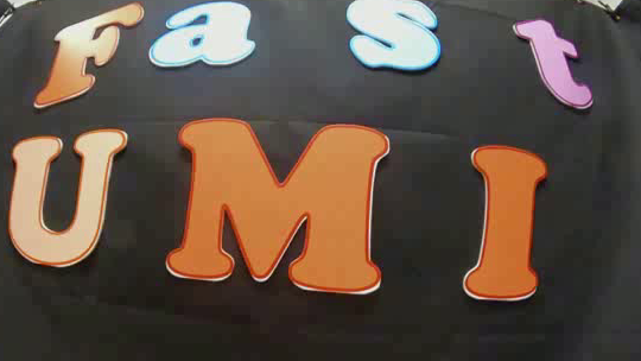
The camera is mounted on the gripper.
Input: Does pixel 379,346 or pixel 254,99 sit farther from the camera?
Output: pixel 254,99
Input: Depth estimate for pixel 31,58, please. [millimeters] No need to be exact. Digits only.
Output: 743
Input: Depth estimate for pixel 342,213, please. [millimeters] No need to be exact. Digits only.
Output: 576
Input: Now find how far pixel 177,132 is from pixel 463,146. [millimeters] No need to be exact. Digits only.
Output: 495
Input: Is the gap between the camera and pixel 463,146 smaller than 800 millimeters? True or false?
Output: True.
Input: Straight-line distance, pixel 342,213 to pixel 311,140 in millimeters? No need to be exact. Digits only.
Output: 146
